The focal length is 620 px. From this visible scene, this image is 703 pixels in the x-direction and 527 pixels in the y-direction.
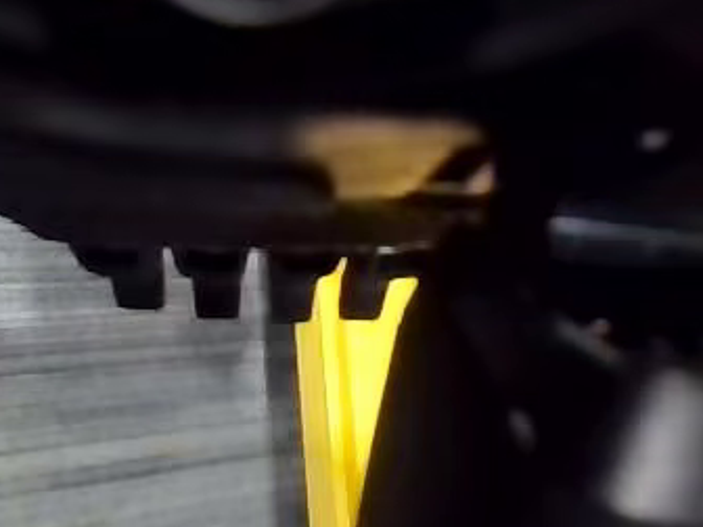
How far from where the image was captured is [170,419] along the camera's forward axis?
2.044ft

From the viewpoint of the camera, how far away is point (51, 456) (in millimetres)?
550

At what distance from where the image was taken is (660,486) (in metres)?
0.049

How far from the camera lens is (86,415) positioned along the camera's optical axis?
1.882 feet

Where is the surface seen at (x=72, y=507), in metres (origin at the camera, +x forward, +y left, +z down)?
(0.553, 0.269, 0.236)

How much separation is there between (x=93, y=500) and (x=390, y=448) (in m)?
0.598

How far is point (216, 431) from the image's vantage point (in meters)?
0.651

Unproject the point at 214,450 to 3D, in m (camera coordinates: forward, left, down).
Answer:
(0.645, 0.147, 0.203)

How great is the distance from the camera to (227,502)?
0.644 metres

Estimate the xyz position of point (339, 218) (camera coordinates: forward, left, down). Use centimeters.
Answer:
(7.0, 0.1, -0.5)

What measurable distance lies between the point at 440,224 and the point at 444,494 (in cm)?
2.9

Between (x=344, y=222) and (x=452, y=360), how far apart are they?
2.0cm

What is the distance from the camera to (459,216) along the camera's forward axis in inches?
2.76

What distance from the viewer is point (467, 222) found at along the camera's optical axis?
0.224ft

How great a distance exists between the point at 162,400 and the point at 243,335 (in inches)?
4.67

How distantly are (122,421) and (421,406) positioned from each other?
1.958 ft

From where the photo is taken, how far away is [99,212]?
6.6 cm

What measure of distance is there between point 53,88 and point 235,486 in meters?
0.664
